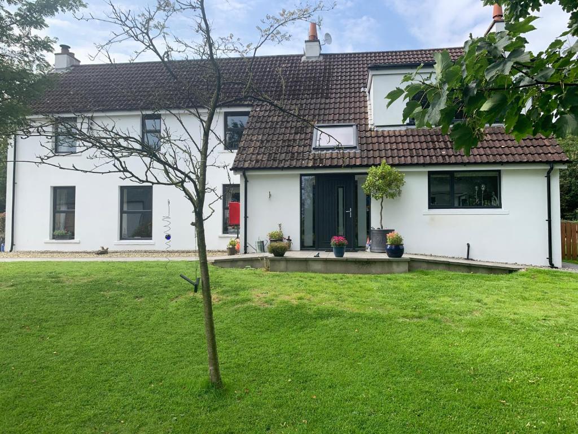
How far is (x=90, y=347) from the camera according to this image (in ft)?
15.1

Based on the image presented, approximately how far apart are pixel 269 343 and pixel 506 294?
4.90m

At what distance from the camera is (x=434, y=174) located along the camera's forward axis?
10.7 meters

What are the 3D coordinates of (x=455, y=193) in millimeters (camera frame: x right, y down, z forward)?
(5036, -710, 10625)

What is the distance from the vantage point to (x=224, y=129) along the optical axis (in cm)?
1441

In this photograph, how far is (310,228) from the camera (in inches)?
438

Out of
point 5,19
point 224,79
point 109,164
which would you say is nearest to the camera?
point 224,79

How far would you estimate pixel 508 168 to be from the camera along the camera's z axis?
33.3 ft

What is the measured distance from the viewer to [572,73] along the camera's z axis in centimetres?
204

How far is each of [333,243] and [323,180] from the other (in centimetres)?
245

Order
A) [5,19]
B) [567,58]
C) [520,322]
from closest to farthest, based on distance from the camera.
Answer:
[567,58] < [520,322] < [5,19]

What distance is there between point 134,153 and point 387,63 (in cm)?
1411

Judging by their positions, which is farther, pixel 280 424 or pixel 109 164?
pixel 109 164

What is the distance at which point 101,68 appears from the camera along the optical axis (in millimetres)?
17406

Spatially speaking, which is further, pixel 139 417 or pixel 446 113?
pixel 139 417

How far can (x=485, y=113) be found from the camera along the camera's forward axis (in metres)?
2.24

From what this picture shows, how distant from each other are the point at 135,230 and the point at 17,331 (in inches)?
378

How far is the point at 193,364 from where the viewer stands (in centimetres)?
417

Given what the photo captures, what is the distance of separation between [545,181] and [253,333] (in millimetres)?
9742

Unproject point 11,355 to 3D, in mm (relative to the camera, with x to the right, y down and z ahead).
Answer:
(-3498, 1740, 4422)

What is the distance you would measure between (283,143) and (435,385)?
9.40 metres

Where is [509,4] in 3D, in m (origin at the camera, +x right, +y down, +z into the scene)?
(2.31, -2.23, 3.68)
